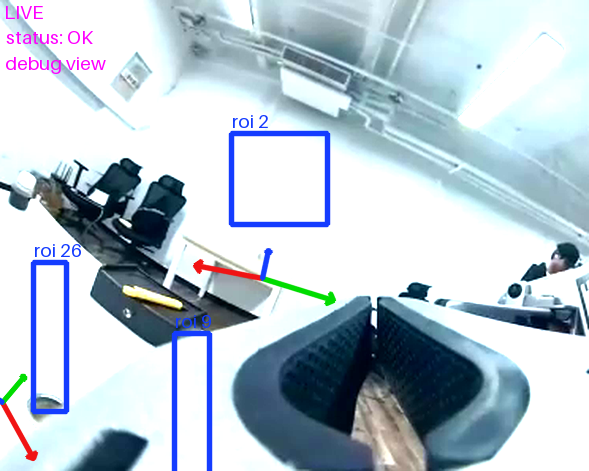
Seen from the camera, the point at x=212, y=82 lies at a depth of 3.37m.
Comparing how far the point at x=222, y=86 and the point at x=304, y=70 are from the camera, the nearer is the point at x=304, y=70.
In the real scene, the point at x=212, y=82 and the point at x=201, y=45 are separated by 0.74m, point to point.
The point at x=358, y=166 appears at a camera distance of 3.14m.
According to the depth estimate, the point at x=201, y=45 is 3.22m from the camera.
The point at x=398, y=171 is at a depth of 3.08m.
